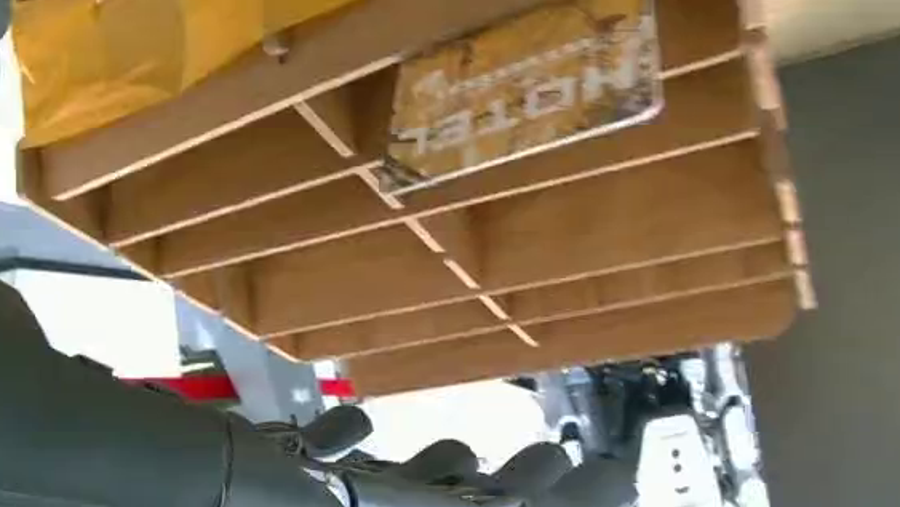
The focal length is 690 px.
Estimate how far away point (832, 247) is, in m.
0.291
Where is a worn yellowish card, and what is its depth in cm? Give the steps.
Location: (525, 80)
Endpoints: (391, 119), (656, 39)
Size in pixels = √((656 - 391)² + (119 - 39)²) = 277 px
Physical size ≈ 5.4 cm
Distance = focal length × physical size / size in pixels = 690 × 5.4 / 277 = 13.5 cm
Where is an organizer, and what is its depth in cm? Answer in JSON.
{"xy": [477, 231], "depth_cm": 24.8}
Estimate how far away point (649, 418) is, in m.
2.005
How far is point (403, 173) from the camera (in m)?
0.131
